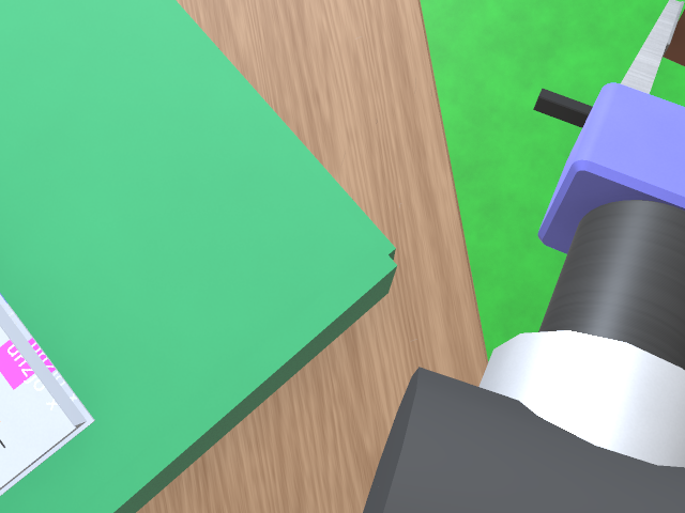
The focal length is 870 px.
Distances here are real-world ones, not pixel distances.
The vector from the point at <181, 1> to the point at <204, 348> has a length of 548 millimeters.
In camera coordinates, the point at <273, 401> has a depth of 742 millimeters.
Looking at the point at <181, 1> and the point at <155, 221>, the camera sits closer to the point at <155, 221>.
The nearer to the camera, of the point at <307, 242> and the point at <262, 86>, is the point at <307, 242>.
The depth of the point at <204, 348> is 294 millimeters.
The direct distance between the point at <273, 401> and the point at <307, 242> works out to 467 millimeters.
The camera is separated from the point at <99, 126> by 301 millimeters.
